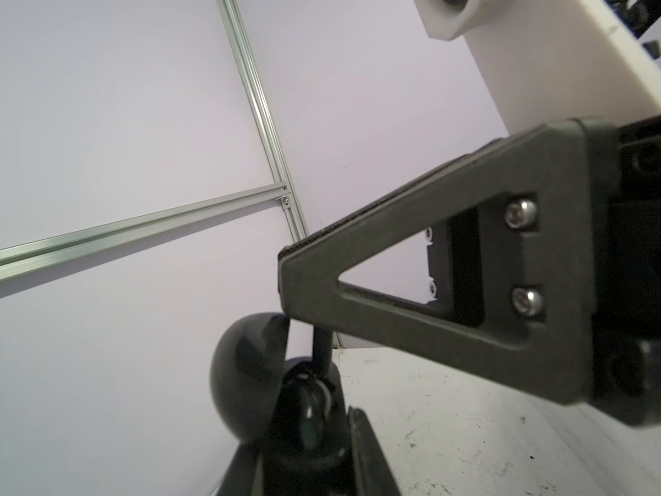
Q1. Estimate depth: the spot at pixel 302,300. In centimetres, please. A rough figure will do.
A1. 9

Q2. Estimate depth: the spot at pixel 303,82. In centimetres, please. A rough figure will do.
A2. 73

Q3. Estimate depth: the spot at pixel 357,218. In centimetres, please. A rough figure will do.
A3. 9

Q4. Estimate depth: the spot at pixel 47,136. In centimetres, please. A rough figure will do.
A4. 40

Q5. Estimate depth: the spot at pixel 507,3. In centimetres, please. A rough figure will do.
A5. 10

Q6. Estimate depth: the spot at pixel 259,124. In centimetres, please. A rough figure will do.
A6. 78

